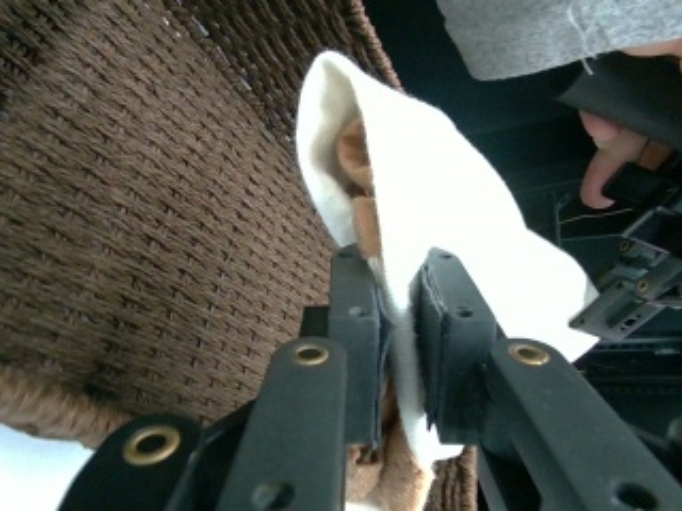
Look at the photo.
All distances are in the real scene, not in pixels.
Next, the distance between pixel (x=604, y=201) and pixel (x=365, y=409). Round it.
17 cm.
Distance of pixel (x=39, y=284) from camera < 40 cm?
Yes.
I'd like the distance from the camera to pixel (x=365, y=409). Round it.
8 cm.
